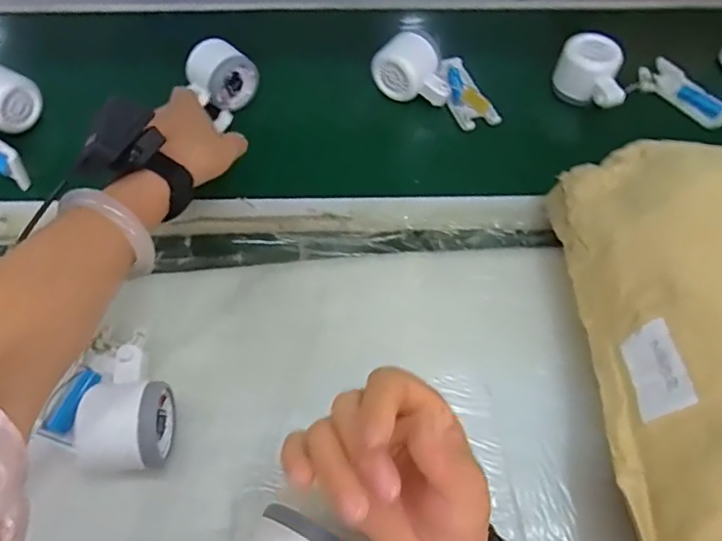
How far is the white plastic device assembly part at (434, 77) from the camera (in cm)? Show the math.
Endpoints: (378, 50), (499, 123)
Real size: about 15.0 cm
Apparent size = sqrt((499 - 378)^2 + (123 - 50)^2) = 141 px
Focal length: about 580 px
Depth = focal length * real size / apparent size = 580 * 15.0 / 141 = 61.7 cm
